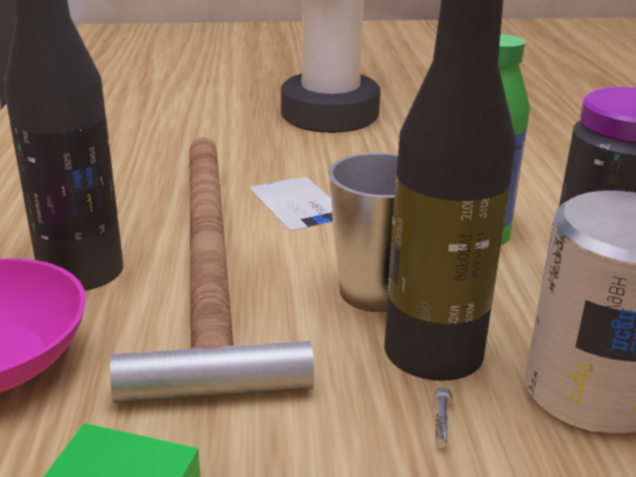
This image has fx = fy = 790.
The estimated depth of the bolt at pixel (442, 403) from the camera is four hundred twenty-nine millimetres.
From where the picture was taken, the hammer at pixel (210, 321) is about four hundred sixty millimetres away.
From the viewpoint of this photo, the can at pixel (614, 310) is three hundred eighty-three millimetres away.
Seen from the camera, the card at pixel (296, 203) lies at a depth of six hundred fifty-three millimetres.
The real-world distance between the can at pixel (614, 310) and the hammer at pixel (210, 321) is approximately two hundred eighteen millimetres.
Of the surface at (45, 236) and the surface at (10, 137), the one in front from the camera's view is the surface at (45, 236).
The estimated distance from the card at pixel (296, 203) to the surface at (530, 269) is one hundred ninety-five millimetres.
